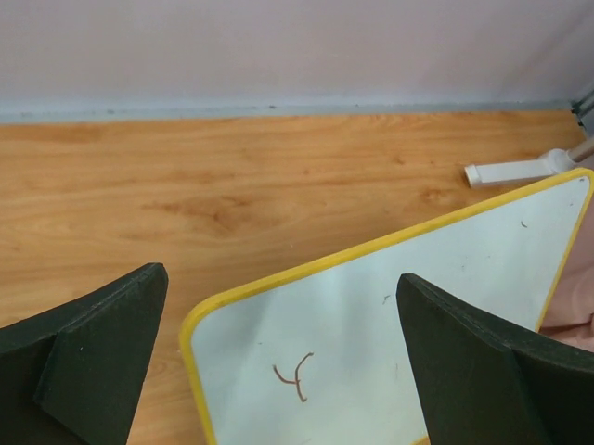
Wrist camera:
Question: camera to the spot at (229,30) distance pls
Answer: 0.468 m

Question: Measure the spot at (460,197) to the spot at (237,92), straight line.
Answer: 0.361 m

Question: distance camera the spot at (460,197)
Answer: 0.604 m

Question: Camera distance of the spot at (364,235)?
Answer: 0.537 m

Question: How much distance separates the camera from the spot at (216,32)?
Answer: 0.467 m

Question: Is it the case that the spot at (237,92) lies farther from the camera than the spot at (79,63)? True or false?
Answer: True

